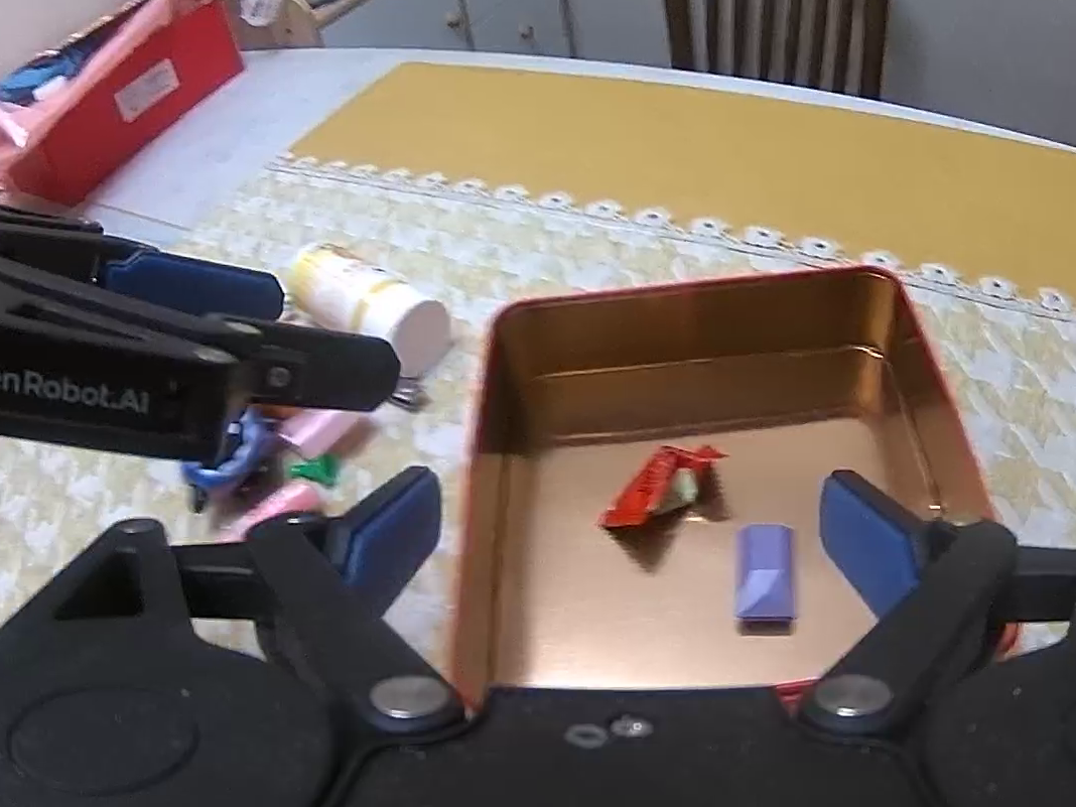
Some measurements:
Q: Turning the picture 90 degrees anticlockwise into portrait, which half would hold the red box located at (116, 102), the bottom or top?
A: bottom
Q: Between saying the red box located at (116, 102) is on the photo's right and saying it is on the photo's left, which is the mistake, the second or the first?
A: the first
